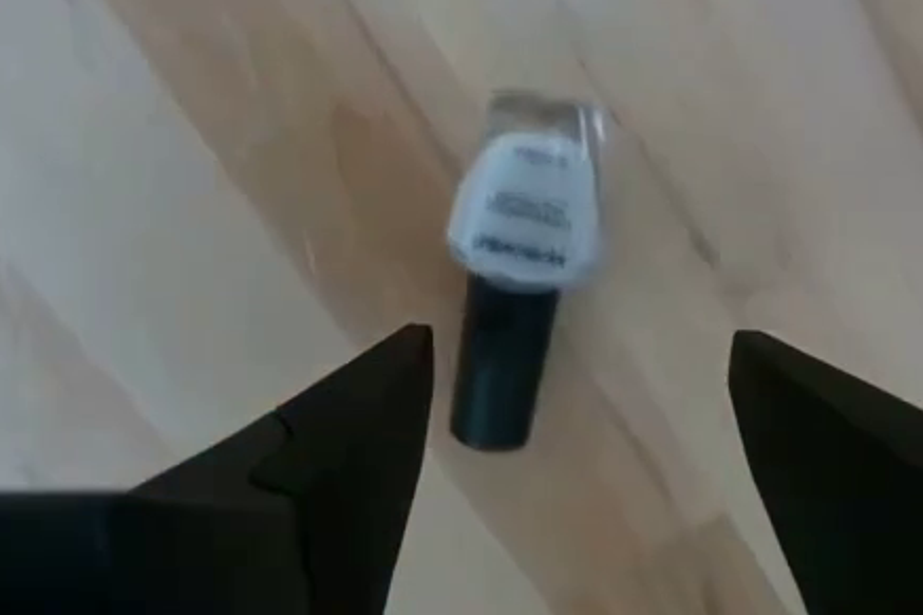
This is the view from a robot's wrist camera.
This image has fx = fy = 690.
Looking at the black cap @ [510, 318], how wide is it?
~1.5 centimeters
